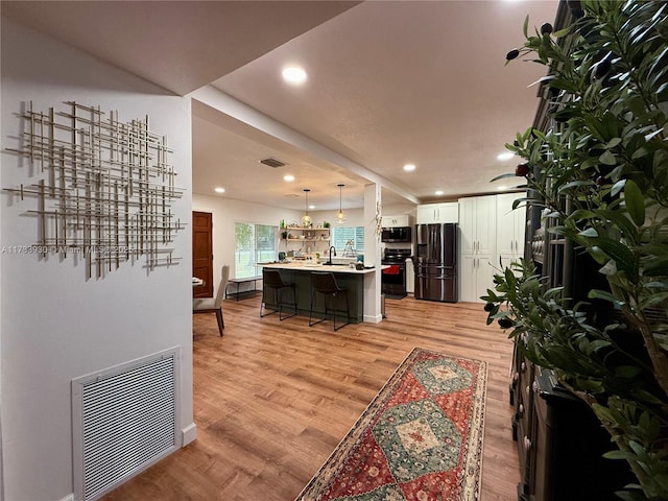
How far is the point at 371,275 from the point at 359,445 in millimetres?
2941

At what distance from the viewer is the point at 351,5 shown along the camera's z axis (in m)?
1.06

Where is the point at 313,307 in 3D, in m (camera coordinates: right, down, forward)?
(-0.37, 1.04, 4.95)

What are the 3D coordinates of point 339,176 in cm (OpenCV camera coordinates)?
(10, -127, 469)

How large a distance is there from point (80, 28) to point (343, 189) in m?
4.81

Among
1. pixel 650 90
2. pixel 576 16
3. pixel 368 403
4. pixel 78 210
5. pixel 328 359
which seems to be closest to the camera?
pixel 650 90

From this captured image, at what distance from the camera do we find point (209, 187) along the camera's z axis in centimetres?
562

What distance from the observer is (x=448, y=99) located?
7.18 feet

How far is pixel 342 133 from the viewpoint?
9.34 ft

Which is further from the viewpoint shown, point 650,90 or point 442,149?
point 442,149

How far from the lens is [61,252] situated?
4.32 feet

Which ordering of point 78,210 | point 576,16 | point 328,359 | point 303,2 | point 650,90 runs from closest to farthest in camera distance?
point 650,90
point 576,16
point 303,2
point 78,210
point 328,359

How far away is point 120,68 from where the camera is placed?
4.87ft

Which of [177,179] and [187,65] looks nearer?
[187,65]

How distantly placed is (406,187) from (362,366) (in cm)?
401

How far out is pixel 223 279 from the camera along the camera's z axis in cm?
407

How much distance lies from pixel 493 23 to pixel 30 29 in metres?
2.20

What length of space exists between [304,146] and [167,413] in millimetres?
2573

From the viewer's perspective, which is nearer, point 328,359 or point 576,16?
point 576,16

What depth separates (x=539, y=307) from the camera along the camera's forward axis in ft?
2.32

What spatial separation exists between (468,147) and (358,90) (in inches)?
74.5

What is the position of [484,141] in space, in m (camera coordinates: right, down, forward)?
(1.71, -1.24, 3.08)

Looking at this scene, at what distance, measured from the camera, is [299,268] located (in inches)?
189
